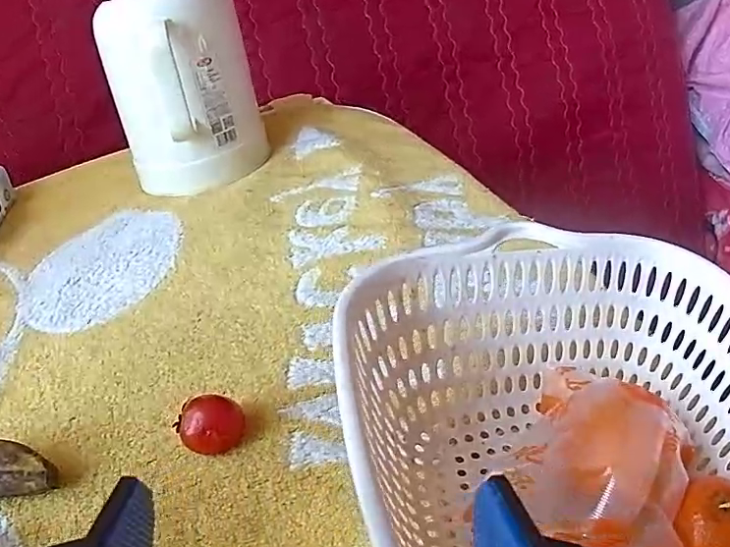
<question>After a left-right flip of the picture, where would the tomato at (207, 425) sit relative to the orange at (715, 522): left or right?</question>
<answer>right</answer>
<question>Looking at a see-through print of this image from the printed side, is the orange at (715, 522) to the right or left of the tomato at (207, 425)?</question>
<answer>right</answer>
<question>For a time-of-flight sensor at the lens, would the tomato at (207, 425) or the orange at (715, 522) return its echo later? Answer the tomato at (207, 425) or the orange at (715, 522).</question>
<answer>the tomato</answer>
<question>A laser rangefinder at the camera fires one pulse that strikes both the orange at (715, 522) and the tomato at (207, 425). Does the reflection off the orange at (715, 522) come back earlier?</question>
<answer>yes</answer>
